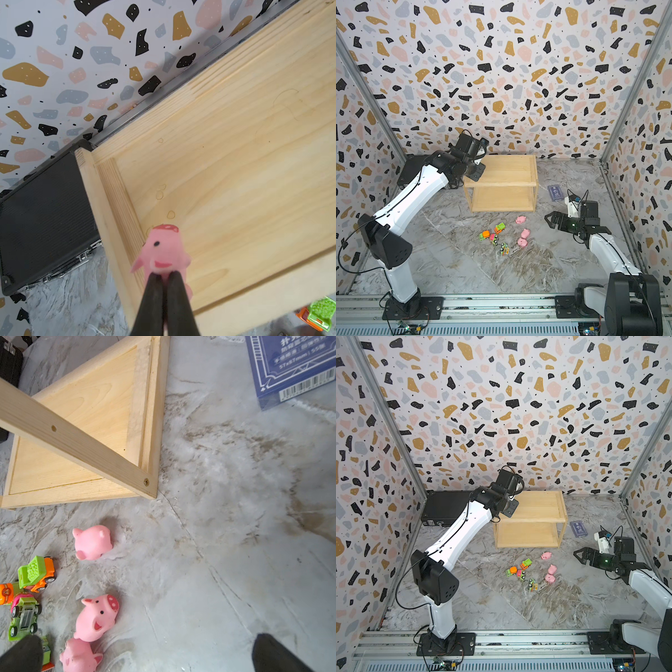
In which lateral direction, left or right, does the green dump truck at pixel 35,574 sit relative to the gripper?
Answer: left
How far should I advance the hand so its fingertips are level with the green dump truck at pixel 35,574, in cm?
Answer: 15.0 cm
How far forward must the end effector still travel before its fingertips draw level with the orange mixer at pixel 3,595, in cm?
Answer: 15.7 cm
